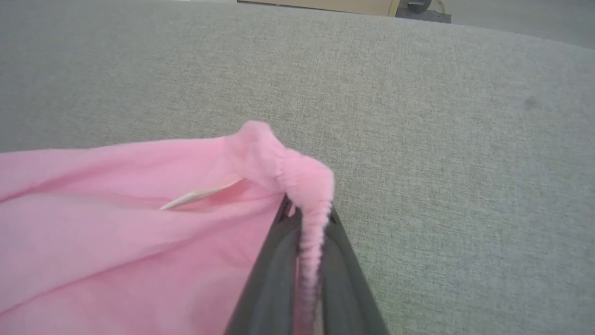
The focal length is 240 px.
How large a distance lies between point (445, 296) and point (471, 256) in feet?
0.08

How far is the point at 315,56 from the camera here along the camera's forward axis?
17.4 centimetres

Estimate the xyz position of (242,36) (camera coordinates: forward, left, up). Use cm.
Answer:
(18.7, 4.4, 10.4)

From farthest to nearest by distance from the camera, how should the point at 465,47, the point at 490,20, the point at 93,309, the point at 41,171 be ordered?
the point at 490,20, the point at 465,47, the point at 41,171, the point at 93,309

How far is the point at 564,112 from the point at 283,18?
21.0 cm

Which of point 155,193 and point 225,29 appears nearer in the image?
point 155,193

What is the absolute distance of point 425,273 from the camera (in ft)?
0.40

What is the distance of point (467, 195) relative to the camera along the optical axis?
0.437ft

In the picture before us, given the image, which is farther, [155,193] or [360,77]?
[360,77]

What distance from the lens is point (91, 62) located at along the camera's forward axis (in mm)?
190

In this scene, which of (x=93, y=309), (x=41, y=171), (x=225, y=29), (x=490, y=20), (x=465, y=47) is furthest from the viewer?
(x=490, y=20)

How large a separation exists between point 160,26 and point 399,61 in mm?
198

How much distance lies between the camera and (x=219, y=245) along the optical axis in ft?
0.40

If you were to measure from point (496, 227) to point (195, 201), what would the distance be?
0.16 m

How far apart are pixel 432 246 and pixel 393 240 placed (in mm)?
20

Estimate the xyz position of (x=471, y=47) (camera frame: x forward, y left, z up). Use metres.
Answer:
(0.171, -0.128, 0.088)

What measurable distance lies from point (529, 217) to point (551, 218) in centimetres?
1.3

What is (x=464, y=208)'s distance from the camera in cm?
13.1

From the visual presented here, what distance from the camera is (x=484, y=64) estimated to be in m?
0.17

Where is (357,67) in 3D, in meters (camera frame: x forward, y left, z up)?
(0.168, -0.043, 0.071)

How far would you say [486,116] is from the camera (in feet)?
0.49

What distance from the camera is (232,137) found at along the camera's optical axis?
14.2cm
